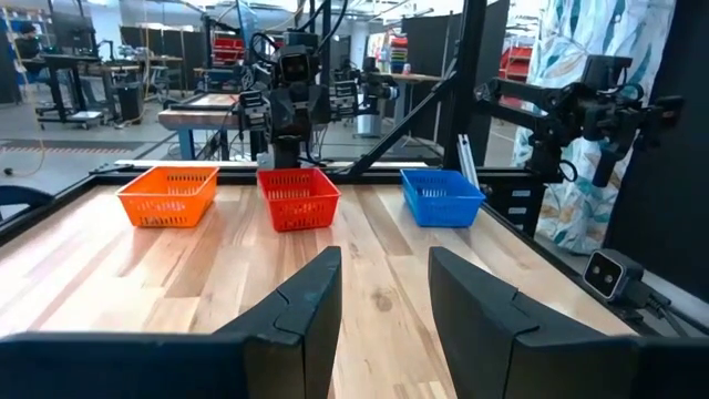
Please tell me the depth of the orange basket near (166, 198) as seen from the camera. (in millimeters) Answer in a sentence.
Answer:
From the lens, the orange basket near (166, 198) is about 513 mm away.
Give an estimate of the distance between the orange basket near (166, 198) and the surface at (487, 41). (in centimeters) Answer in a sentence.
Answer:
Between the orange basket near (166, 198) and the surface at (487, 41), the distance is 316.5 cm.
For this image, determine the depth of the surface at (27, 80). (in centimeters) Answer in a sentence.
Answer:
The surface at (27, 80) appears at a camera distance of 463.2 cm.
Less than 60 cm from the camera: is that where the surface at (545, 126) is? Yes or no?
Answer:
no
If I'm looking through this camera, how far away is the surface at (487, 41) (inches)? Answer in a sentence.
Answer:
Looking through the camera, the surface at (487, 41) is about 118.8 in away.
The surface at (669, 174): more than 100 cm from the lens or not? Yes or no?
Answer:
yes
